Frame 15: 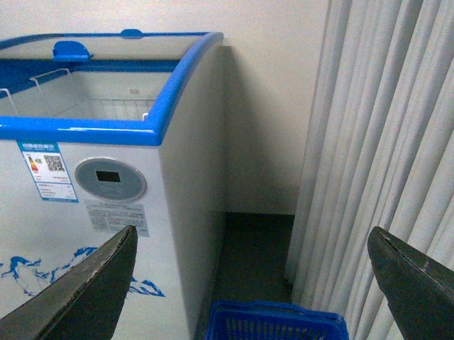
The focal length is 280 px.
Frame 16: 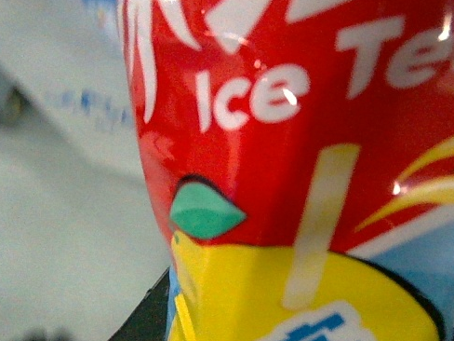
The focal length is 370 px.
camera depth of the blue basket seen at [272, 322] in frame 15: 69.5 centimeters.
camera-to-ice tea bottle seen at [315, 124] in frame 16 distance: 5.2 centimeters.
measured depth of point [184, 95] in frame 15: 49.6 centimeters.
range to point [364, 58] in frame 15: 48.4 centimeters.
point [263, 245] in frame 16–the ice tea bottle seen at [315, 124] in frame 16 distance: 2.0 centimeters.
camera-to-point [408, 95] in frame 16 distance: 5.2 centimeters.
